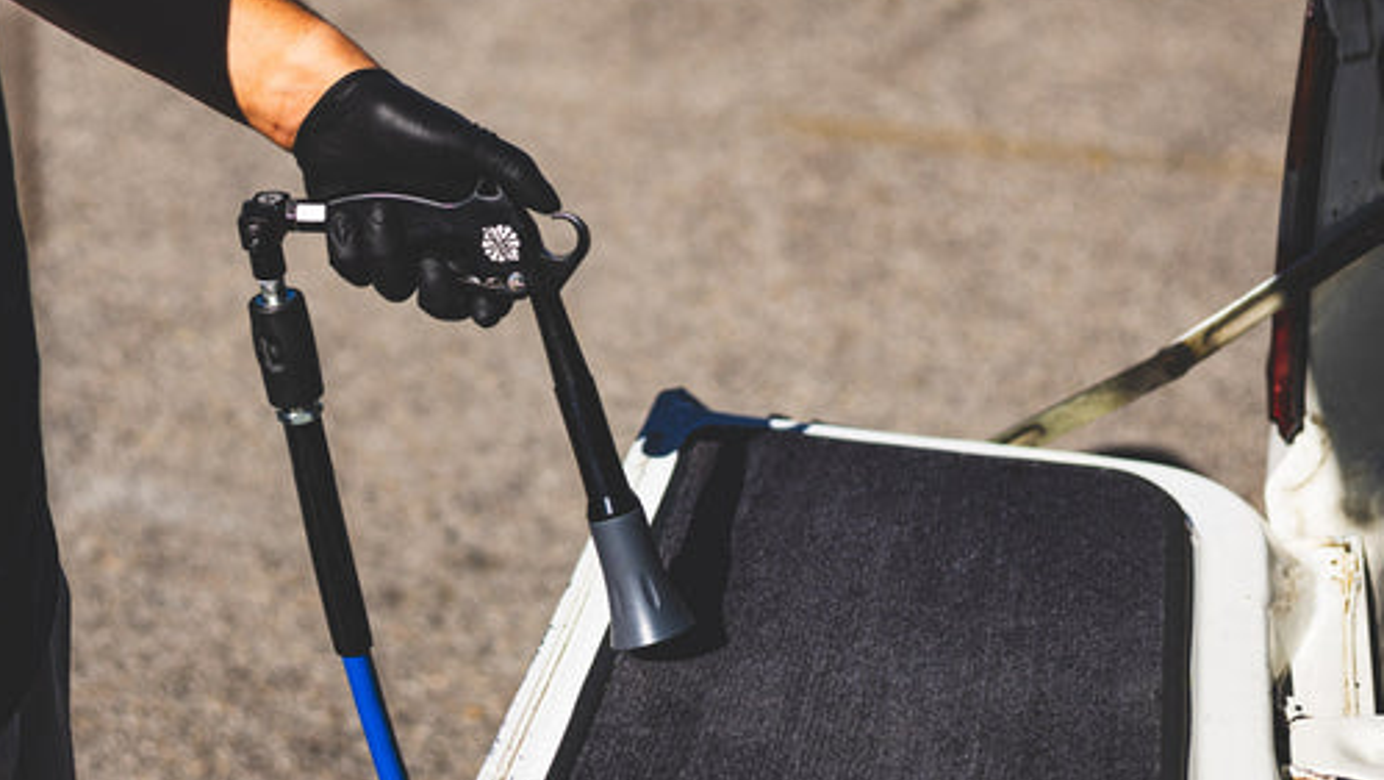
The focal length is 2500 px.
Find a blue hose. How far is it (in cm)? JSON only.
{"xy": [389, 767], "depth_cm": 126.8}
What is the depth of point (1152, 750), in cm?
117.4
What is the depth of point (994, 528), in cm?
131.9
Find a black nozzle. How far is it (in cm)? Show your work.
Pixel: (636, 584)
Edge pixels: (617, 517), (655, 645)
Size in the image = √((655 − 617)² + (645 − 517)²) = 134 px
Real size ≈ 6.5 cm
Depth = focal length × real size ÷ size in the image = 2500 × 6.5 ÷ 134 = 121.3 cm
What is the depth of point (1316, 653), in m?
1.316
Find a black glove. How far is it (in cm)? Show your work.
Pixel: (411, 165)
Edge pixels: (331, 87), (503, 315)
Size in the image = √((503 − 331)² + (315 − 87)²) = 286 px
Real size ≈ 13.8 cm
Depth = focal length × real size ÷ size in the image = 2500 × 13.8 ÷ 286 = 120.6 cm
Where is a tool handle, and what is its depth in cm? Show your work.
Pixel: (464, 237)
Edge pixels: (287, 201), (581, 259)
Size in the image = √((581 − 287)² + (259 − 201)²) = 300 px
Real size ≈ 14.4 cm
Depth = focal length × real size ÷ size in the image = 2500 × 14.4 ÷ 300 = 120.0 cm
